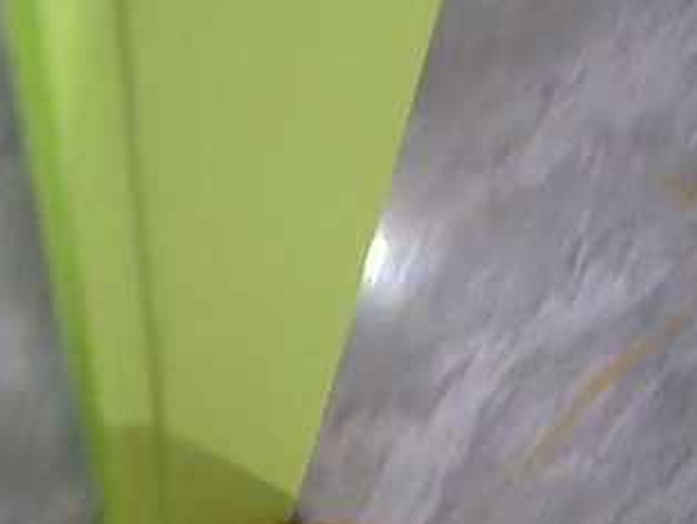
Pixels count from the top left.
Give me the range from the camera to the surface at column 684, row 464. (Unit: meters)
0.133 m

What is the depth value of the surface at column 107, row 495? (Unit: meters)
0.078 m

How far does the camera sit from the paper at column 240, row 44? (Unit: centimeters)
7.8 cm

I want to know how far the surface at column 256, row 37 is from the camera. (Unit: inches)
3.1 in

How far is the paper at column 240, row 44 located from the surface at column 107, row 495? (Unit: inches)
1.7 in

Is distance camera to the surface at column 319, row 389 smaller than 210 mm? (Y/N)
Y

